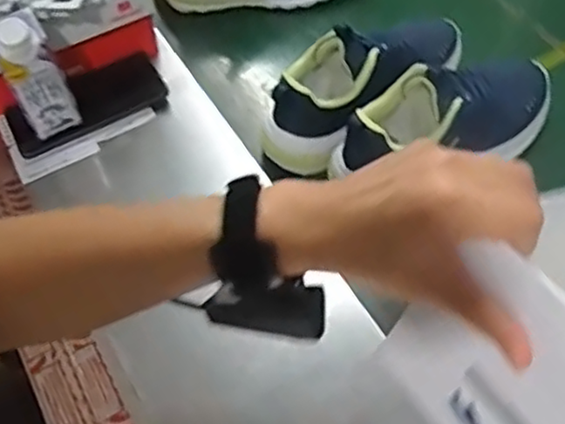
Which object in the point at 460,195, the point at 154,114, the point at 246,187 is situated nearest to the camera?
the point at 460,195

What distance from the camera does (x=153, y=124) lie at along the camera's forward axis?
70.5 cm

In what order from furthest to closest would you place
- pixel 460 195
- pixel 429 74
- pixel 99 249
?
pixel 429 74
pixel 99 249
pixel 460 195

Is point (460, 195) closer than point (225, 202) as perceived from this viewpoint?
Yes

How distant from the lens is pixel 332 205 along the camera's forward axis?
0.362 m

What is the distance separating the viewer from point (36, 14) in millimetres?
613

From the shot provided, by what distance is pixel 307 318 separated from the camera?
412 mm

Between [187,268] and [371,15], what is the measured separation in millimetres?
571

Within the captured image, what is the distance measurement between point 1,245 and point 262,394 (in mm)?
271

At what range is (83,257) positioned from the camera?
364 millimetres

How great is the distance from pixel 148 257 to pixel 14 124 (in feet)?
1.364

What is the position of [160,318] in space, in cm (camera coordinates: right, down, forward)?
(-10.4, 9.0, 57.3)

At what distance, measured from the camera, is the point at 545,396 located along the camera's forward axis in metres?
0.340

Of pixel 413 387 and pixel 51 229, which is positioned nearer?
pixel 51 229

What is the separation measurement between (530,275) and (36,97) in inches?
18.88

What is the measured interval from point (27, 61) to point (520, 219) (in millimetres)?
447

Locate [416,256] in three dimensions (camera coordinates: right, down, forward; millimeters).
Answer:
(67, 22, 342)

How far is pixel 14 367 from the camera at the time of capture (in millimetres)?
812

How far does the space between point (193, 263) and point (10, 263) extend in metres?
0.099

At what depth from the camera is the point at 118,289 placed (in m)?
0.377

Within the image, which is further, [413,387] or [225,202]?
[413,387]

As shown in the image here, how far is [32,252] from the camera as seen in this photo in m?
0.361

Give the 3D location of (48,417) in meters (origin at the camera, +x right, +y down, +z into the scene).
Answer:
(-0.187, 0.164, 0.532)
